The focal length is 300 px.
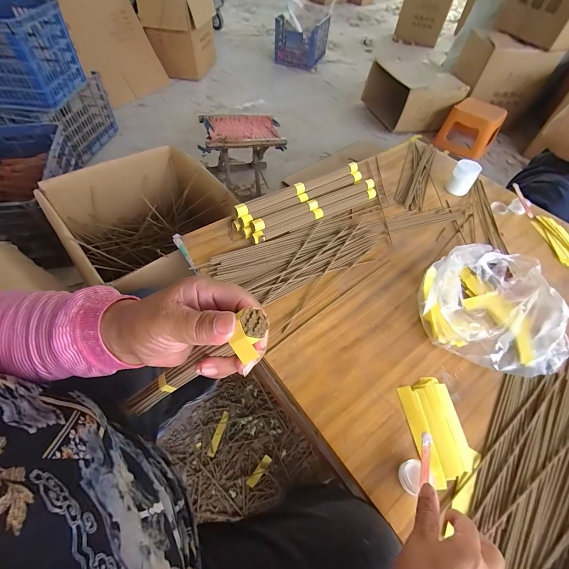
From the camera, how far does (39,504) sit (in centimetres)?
17.5

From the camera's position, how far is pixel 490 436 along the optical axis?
1.338 ft

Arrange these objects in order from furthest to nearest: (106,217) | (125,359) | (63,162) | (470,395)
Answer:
(63,162) → (106,217) → (470,395) → (125,359)

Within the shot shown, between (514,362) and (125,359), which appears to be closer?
(125,359)

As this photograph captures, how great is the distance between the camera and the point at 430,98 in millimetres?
1604

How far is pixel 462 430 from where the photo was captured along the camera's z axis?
0.409 m

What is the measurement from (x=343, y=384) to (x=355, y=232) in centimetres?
31.5

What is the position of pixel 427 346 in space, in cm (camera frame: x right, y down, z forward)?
(23.2, 10.0, 48.6)

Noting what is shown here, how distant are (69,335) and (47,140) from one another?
127.9 cm

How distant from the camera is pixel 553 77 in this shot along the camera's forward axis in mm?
1690

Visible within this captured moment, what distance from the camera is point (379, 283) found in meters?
0.556

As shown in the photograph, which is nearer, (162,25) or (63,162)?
(63,162)

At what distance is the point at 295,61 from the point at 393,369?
241.8 cm

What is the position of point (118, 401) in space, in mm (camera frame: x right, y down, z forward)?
(-222, 157, 400)

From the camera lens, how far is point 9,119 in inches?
46.13

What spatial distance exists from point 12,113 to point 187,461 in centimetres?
141.7

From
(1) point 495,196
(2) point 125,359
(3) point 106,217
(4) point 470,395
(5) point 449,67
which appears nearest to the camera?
(2) point 125,359

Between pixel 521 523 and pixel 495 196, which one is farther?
pixel 495 196

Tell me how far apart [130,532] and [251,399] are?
2.064ft

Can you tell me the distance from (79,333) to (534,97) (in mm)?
2477

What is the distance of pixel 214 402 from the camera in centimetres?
82.5

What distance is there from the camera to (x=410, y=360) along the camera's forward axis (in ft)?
1.545

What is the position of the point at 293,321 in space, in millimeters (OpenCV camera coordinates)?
(14, 60, 493)
